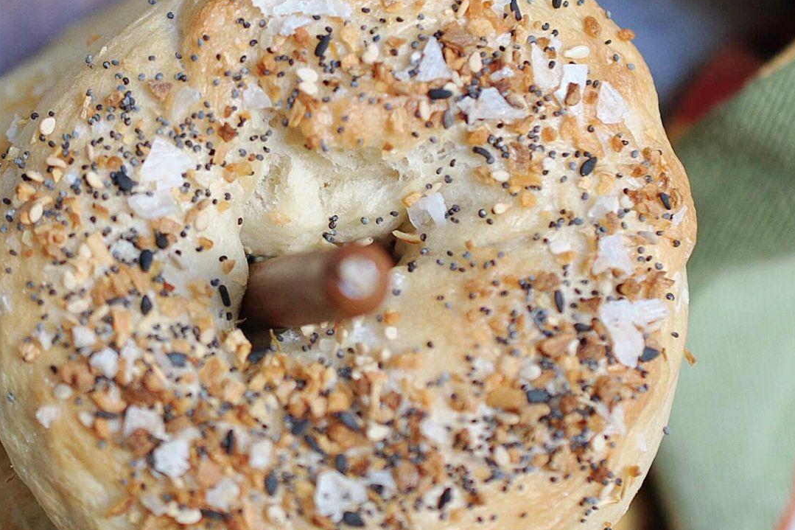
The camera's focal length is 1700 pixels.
For the log: distance between the brown wooden stick at (317, 285) and the golden brown bagel crust at (396, 393)?
A. 2.1 cm
B. 3.8 cm
A
Which is farther from the spot the photo was taken from, the spot at pixel (744, 20) or the golden brown bagel crust at (396, 393)?
A. the spot at pixel (744, 20)
B. the golden brown bagel crust at (396, 393)
A
Between the spot at pixel (744, 20) and the spot at pixel (410, 43), how far is it?
A. 36.0 cm
B. 13.3 cm
C. 21.9 cm
B
